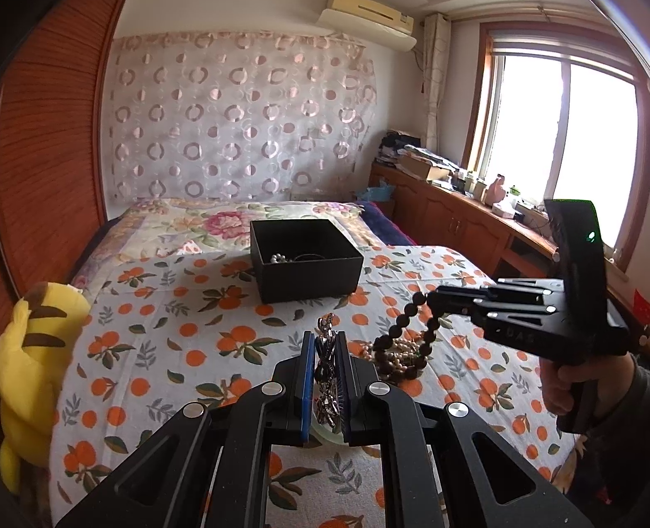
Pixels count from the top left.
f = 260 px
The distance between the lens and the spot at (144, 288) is 28.2 cm.
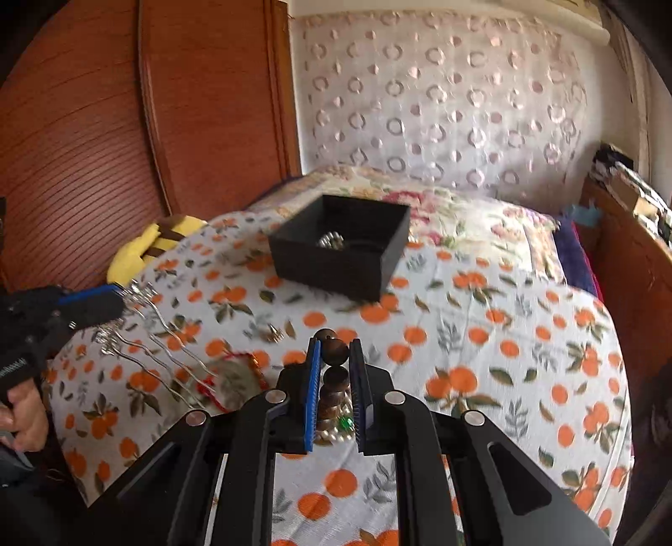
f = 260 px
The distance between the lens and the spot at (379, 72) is 146.9 cm.
